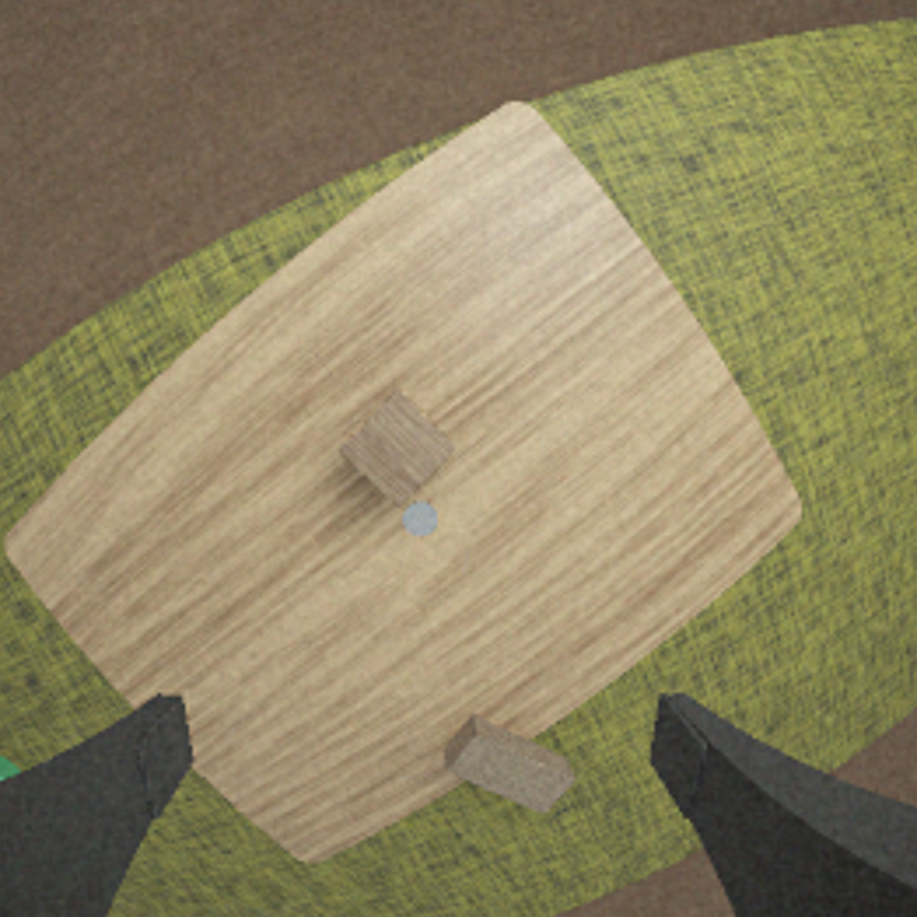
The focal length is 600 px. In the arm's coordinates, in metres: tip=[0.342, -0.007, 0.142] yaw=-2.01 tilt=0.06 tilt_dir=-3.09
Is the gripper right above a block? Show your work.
Block: pixel (397, 449)
Where the gripper would land: (410, 514)
Offset right in the image ≈ -0.006 m
Offset up in the image ≈ 0.040 m
Image right, in the arm's axes = (cos(yaw), sin(yaw)) = (cos(-2.01), sin(-2.01)) = (-0.425, -0.905)
Image up, in the arm's axes = (-sin(yaw), cos(yaw)) = (0.905, -0.425)
Move = offset right * image right + offset up * image up = -0.006 * (-0.425, -0.905) + 0.040 * (0.905, -0.425) = (0.039, -0.012) m
Target = tip + move = (0.342, -0.007) + (0.039, -0.012) = (0.381, -0.019) m
Distance to move = sqrt(0.039^2 + (-0.012)^2) = 0.041 m
Lined up (within 0.02 m)? 0.041 >= 0.02, so no
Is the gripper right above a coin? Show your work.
Coin: pixel (421, 519)
Where the gripper would land: (410, 514)
Offset right in the image ≈ 0.007 m
Offset up in the image ≈ -0.002 m
Image right, in the arm's axes = (cos(yaw), sin(yaw)) = (cos(-2.01), sin(-2.01)) = (-0.425, -0.905)
Image up, in the arm's axes = (-sin(yaw), cos(yaw)) = (0.905, -0.425)
Move = offset right * image right + offset up * image up = 0.007 * (-0.425, -0.905) + (-0.002) * (0.905, -0.425) = (-0.005, -0.005) m
Target = tip + move = (0.342, -0.007) + (-0.005, -0.005) = (0.337, -0.012) m
Distance to move = sqrt((-0.005)^2 + (-0.005)^2) = 0.007 m
Lined up (within 0.02 m)? 0.007 < 0.02, so yes
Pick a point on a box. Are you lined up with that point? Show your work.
Box: pixel (509, 764)
Where the gripper would land: (410, 514)
Offset right in the image ≈ 0.057 m
Offset up in the image ≈ -0.149 m
Image right, in the arm's axes = (cos(yaw), sin(yaw)) = (cos(-2.01), sin(-2.01)) = (-0.425, -0.905)
Image up, in the arm's axes = (-sin(yaw), cos(yaw)) = (0.905, -0.425)
Move = offset right * image right + offset up * image up = 0.057 * (-0.425, -0.905) + (-0.149) * (0.905, -0.425) = (-0.159, 0.012) m
Target = tip + move = (0.342, -0.007) + (-0.159, 0.012) = (0.183, 0.005) m
Distance to move = sqrt((-0.159)^2 + 0.012^2) = 0.159 m
Lined up (within 0.02 m)? 0.159 >= 0.02, so no
